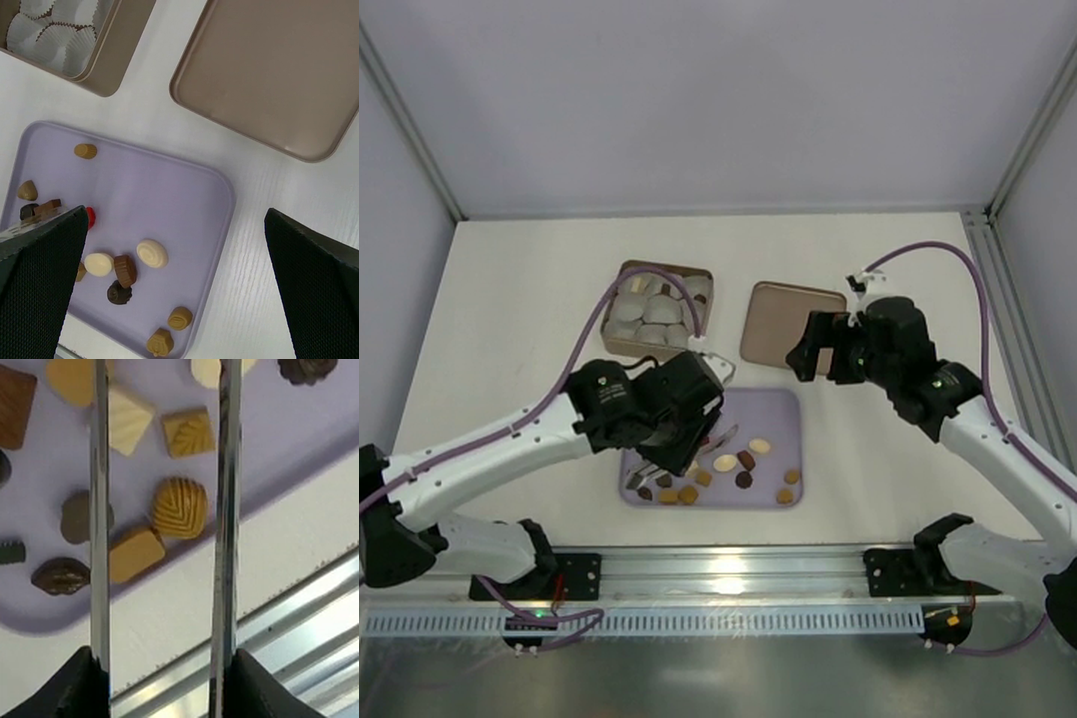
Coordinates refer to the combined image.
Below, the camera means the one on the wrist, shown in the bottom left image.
- Grasp planning: width of the chocolate near [177, 506] (centimeters)? Number only.
= 2.8
